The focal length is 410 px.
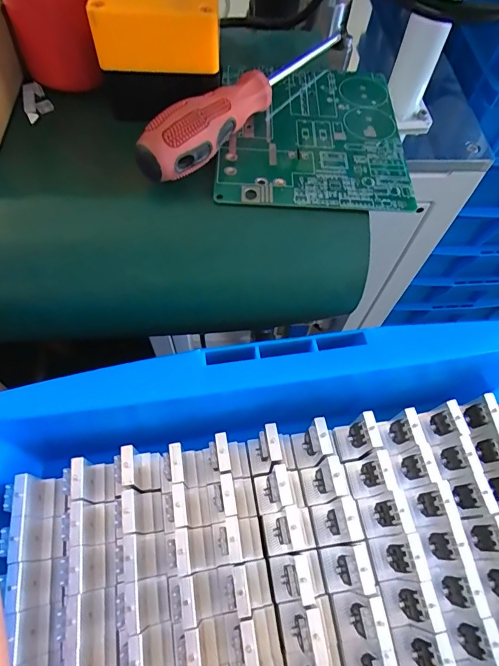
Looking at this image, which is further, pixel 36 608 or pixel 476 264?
pixel 476 264

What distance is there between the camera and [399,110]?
0.438 m

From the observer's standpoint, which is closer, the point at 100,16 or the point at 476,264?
the point at 100,16

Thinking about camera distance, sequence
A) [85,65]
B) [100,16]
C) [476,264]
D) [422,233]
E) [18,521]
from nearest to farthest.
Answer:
[100,16] → [18,521] → [85,65] → [422,233] → [476,264]

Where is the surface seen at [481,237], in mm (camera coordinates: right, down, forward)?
(458, -187, 809)

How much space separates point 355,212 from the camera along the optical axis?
24.7 cm

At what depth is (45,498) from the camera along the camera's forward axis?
0.280 metres

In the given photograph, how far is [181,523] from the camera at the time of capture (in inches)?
9.98

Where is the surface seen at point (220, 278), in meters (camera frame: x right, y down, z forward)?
(-0.019, -0.036, 0.270)

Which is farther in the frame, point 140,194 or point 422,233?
point 422,233

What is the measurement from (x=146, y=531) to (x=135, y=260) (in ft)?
0.586

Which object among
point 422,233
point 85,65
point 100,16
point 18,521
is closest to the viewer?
point 100,16

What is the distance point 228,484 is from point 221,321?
108mm

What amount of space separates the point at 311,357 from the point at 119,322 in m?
0.135

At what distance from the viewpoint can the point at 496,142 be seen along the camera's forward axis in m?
0.626

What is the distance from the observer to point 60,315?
27.1 cm

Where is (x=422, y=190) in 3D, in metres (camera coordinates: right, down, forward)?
(0.195, -0.161, 0.464)

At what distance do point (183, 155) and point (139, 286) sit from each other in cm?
8.8

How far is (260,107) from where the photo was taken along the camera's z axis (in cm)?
27.0

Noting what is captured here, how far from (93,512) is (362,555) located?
0.571ft

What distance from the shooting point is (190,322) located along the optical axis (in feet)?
0.953

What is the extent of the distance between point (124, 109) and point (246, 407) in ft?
0.705

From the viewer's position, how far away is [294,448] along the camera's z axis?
30.7 centimetres
